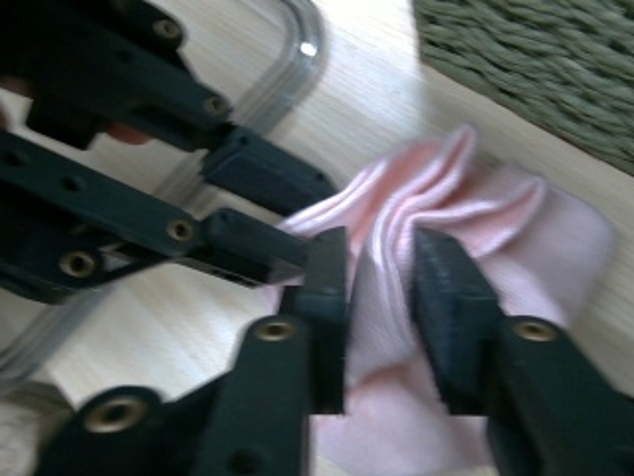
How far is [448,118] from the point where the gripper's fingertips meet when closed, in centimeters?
6.9

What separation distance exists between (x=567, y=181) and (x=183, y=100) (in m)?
0.117

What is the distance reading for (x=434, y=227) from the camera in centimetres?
10.1

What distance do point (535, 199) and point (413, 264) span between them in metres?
0.033

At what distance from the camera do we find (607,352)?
11.8 centimetres

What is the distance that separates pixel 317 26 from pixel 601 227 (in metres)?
0.128

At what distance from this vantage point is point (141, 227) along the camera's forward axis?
0.090 m

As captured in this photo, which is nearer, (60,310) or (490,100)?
(490,100)

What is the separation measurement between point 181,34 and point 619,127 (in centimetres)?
12.1

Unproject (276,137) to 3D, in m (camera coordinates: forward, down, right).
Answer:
(0.165, -0.038, -0.015)

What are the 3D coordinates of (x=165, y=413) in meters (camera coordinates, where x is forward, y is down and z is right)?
(0.058, 0.023, -0.020)

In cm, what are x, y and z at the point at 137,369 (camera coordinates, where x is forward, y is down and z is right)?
(15.7, 4.7, -6.4)

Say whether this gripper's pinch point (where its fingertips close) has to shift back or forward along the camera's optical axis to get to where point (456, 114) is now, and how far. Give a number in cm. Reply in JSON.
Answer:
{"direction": "forward", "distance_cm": 3.6}

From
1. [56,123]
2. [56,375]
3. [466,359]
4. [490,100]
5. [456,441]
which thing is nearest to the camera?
[466,359]

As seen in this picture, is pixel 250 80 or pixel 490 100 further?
pixel 250 80

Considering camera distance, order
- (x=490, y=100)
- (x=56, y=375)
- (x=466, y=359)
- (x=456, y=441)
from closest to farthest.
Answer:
(x=466, y=359) < (x=456, y=441) < (x=490, y=100) < (x=56, y=375)

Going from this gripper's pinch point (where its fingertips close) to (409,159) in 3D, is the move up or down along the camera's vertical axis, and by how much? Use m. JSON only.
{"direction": "up", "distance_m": 0.028}

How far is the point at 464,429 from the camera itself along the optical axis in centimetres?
9.7

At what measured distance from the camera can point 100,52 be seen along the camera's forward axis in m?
0.101

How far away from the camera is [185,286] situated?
0.160 m

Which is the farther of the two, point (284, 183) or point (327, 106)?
point (327, 106)

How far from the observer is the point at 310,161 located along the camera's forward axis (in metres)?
0.159

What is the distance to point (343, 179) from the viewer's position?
15.3cm

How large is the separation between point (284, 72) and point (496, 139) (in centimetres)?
8.5

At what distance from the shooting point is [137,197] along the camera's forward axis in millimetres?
91

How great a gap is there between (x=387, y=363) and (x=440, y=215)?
37 mm

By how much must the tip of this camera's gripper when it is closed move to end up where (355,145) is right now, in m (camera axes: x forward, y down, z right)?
(0.044, -0.042, -0.002)
